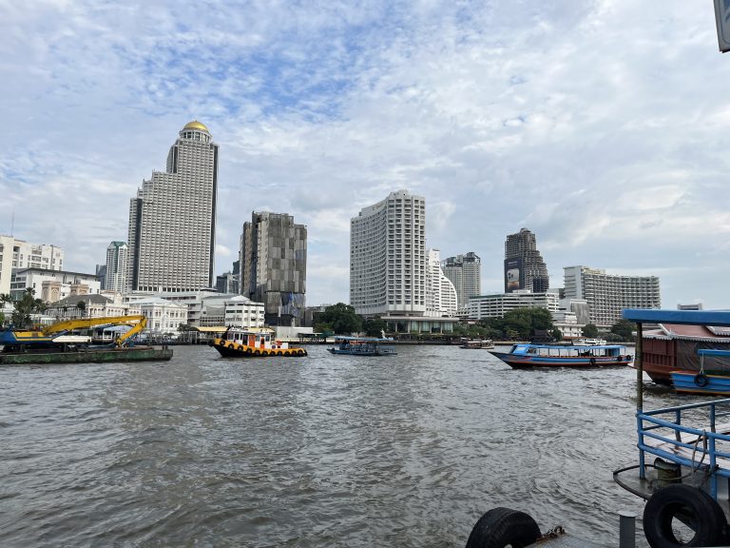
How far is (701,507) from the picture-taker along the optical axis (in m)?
6.47

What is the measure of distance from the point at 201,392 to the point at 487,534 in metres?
26.4

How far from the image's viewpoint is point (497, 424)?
20594 mm

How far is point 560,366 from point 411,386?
2946 centimetres

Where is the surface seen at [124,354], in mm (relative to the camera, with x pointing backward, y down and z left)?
(-59344, 9804, 29295)

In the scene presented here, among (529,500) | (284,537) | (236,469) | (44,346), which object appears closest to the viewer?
(284,537)

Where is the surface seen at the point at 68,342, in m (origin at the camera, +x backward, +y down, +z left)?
(-62.50, 8.74, 38.06)

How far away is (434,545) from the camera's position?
29.6 ft

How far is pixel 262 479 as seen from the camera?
12891mm

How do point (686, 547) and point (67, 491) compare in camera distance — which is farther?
point (67, 491)

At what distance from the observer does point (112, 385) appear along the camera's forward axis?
33156 millimetres

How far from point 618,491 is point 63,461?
15.3 meters

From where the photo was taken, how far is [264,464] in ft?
46.6

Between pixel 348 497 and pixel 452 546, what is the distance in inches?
133

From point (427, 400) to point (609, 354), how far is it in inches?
1746

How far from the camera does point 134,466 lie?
1398cm

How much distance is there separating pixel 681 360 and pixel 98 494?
120 feet

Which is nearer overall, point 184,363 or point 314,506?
point 314,506

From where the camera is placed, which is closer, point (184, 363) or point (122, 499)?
point (122, 499)

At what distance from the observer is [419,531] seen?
31.8 ft

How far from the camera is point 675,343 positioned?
34.5 m

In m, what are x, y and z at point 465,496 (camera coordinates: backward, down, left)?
(-11.68, 5.33, -2.41)

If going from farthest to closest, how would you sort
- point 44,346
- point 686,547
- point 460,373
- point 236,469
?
point 44,346 > point 460,373 > point 236,469 > point 686,547
